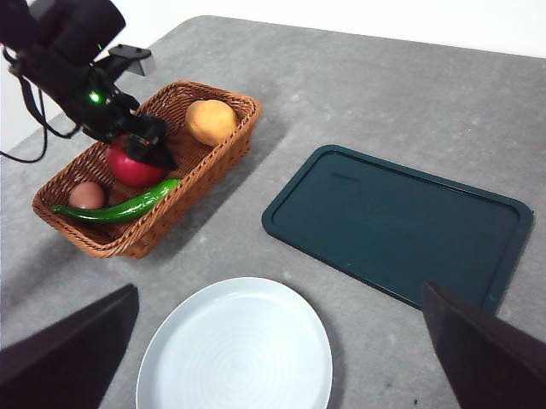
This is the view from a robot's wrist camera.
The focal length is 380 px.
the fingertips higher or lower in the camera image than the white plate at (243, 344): higher
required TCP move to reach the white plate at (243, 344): 36 millimeters to the left; 196 millimeters down; 201 millimeters forward
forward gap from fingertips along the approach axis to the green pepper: 350 millimeters
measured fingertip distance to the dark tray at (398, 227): 332 millimeters
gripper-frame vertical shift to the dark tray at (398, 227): 108 millimeters down
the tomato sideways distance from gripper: 197 millimeters to the left
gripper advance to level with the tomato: 384 millimeters
